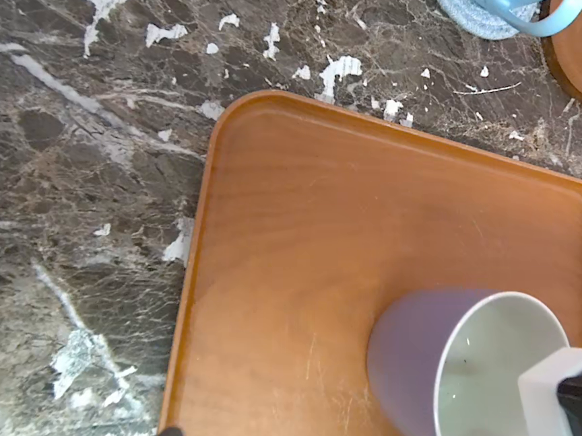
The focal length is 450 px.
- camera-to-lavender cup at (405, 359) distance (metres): 0.23
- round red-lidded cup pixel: Not in frame.
